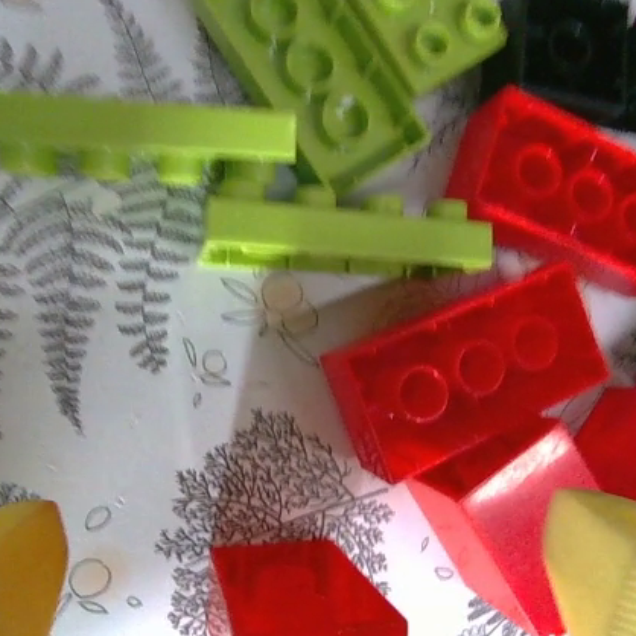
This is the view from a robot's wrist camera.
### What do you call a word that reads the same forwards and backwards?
A palindrome

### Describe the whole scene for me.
Toy building bricks are scattered over a white surface printed with ferns and other plants. Lime green pieces lie towards the top, red ones are mostly on the right and along the bottom, and a dark piece sits in the top right corner. Two yellow tips, probably the gripper's fingers, poke in at the lower left and lower right.

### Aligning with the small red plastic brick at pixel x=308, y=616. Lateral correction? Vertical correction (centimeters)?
0.1 centimeters right, 2.9 centimeters down.

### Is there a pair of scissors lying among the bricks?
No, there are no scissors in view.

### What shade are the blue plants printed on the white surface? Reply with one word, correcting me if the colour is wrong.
Grey

